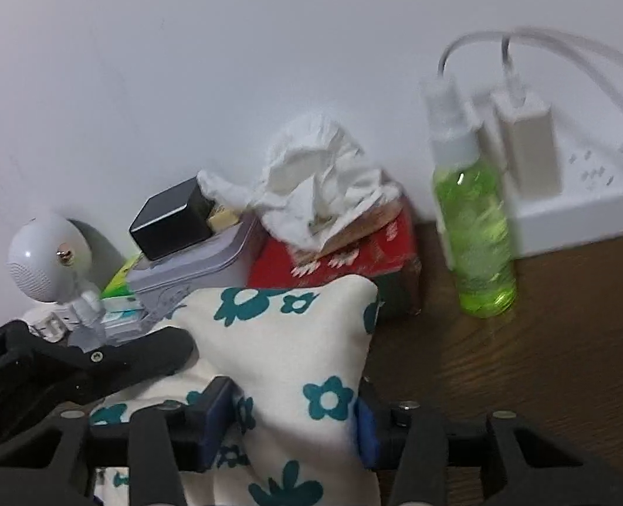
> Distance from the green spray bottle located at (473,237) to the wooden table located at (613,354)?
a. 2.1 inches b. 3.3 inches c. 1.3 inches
b.
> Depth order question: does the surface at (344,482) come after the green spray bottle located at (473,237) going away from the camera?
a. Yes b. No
b.
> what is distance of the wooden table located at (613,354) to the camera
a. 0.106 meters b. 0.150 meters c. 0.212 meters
b.
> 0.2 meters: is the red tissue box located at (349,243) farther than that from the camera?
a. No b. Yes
b.
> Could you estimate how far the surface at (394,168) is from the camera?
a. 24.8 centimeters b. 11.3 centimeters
a.
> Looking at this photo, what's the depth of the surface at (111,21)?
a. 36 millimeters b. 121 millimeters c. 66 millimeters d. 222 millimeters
d.
